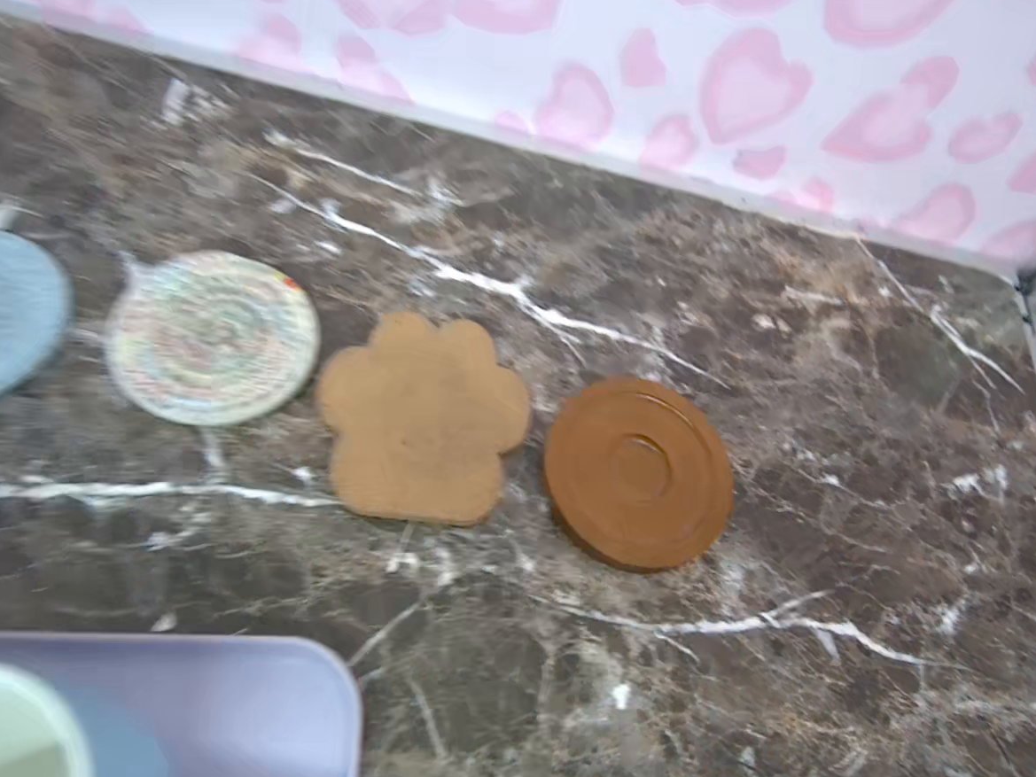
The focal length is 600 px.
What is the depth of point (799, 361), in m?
0.398
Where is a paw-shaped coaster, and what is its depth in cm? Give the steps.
Pixel: (425, 410)
Edge pixels: (319, 408), (527, 427)
Size in pixels = √((527 − 319)² + (427 − 408)²) = 209 px
Actual size ≈ 11.3 cm
Depth = focal length × actual size ÷ size in pixels = 600 × 11.3 ÷ 209 = 32.4 cm
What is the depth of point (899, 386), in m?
0.404
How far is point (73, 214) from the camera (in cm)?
35.0
